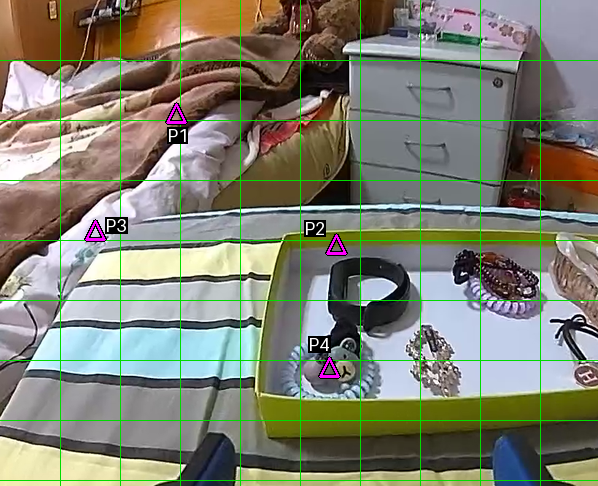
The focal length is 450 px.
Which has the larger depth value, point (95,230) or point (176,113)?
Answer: point (176,113)
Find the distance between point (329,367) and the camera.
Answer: 22.9 centimeters
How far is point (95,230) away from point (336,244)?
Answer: 37.9 centimeters
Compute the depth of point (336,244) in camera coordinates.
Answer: 32.3 centimeters
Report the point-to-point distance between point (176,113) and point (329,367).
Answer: 75.6 centimeters
